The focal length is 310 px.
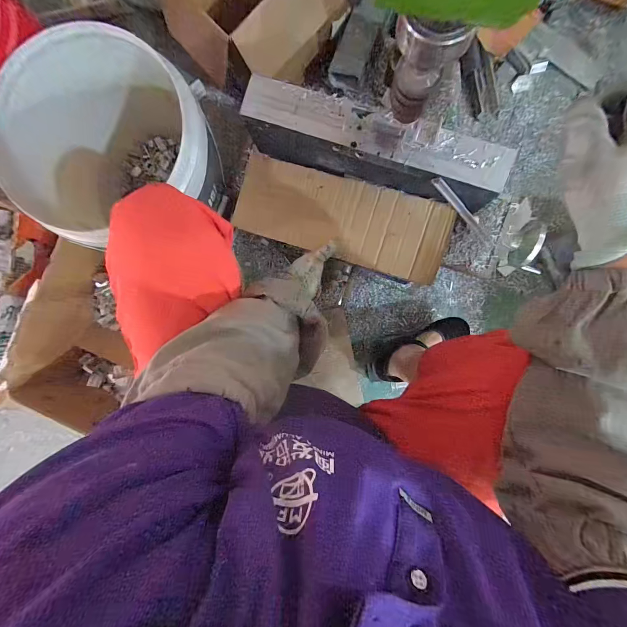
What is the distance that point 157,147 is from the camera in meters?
0.704

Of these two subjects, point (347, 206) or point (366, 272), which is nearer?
point (347, 206)

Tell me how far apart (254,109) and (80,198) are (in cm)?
41.0

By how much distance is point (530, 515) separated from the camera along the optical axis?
250 millimetres

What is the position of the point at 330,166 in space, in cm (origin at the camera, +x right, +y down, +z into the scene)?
(2.8, -25.1, 52.8)

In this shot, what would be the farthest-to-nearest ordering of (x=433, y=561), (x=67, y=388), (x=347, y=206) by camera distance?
1. (x=67, y=388)
2. (x=347, y=206)
3. (x=433, y=561)

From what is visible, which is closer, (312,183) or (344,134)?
(344,134)

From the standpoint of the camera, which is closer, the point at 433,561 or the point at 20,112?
the point at 433,561

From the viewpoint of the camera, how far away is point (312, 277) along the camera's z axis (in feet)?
1.626

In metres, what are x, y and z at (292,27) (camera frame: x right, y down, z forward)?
(-0.041, -0.547, 0.592)

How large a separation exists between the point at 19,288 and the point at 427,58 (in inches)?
34.59

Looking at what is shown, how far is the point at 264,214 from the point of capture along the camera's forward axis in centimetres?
55.7

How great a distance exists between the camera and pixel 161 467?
147 mm

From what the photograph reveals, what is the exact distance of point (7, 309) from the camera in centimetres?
66.8

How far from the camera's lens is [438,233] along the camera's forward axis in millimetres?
529

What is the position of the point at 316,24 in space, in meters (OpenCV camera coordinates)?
(0.006, -0.572, 0.612)

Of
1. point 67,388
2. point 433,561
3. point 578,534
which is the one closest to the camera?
point 433,561

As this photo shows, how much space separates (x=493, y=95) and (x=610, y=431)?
0.808m

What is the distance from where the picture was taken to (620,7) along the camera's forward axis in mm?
709

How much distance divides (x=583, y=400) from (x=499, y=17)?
38.42 inches

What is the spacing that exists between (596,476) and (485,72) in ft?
2.812

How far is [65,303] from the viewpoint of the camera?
28.42 inches

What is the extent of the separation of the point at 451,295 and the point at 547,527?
0.595 m
